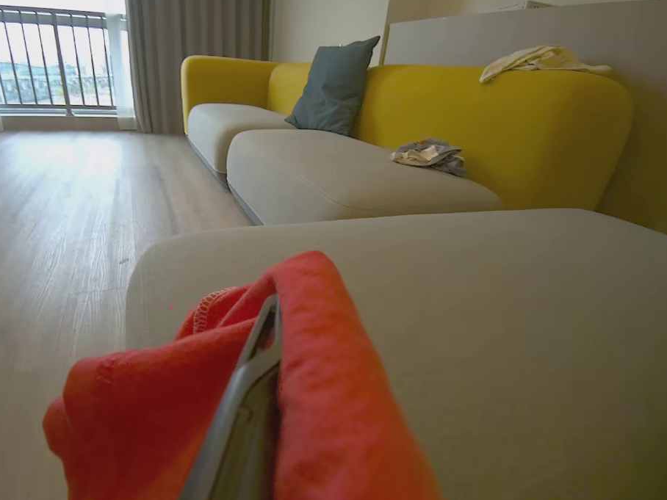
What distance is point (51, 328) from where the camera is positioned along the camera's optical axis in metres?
0.80

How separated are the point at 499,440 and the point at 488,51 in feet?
4.73

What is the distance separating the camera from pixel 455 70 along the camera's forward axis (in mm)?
1246

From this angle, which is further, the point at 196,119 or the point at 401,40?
the point at 196,119

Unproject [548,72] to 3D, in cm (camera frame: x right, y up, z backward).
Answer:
(56.5, 47.0, -101.5)

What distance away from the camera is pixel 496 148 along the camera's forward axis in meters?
1.08

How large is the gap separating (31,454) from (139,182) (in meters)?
1.50

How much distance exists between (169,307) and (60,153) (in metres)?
2.39

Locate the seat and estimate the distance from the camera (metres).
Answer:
(554, 310), 0.451 metres

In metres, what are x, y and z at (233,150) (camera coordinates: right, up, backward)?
(-0.424, 0.423, -1.520)

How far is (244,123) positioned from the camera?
5.556 ft

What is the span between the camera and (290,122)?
181.1 cm

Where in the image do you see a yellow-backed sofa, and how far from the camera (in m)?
[480, 106], 1.123 m

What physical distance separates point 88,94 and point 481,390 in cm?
356.0

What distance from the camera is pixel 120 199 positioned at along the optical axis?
5.062 feet

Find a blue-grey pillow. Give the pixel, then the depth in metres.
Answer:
[335, 84], 1.605 metres

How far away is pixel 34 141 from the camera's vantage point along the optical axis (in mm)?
2328

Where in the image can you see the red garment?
(151, 422)

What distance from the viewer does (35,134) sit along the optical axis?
2.49 m

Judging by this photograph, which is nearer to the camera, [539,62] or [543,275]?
[543,275]

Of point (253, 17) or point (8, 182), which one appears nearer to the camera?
point (8, 182)
